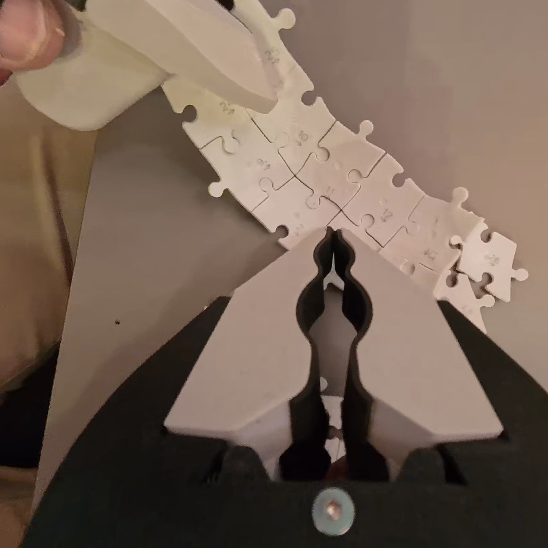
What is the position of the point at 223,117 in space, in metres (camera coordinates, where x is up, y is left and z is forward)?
(0.062, 0.018, 0.143)

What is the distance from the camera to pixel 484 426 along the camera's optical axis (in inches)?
2.35

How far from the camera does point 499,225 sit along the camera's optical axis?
5.85 inches

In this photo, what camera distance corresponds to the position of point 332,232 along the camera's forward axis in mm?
135

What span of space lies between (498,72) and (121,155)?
0.590 feet

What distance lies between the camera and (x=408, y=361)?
0.243 ft

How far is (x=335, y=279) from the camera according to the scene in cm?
15.1

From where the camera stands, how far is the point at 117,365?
0.156 meters

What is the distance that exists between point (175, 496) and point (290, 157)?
0.127m

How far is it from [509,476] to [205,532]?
0.047m

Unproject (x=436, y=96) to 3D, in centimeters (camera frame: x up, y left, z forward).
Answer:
(8.5, -7.9, 15.6)

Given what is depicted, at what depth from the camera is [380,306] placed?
0.090m

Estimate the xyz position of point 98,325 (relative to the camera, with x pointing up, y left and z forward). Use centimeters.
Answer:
(-2.0, 6.8, 15.8)

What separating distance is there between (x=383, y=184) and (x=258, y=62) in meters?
0.069

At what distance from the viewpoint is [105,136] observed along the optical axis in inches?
6.54

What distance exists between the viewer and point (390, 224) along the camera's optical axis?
14.6 centimetres

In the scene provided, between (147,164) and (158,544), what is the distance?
0.145m
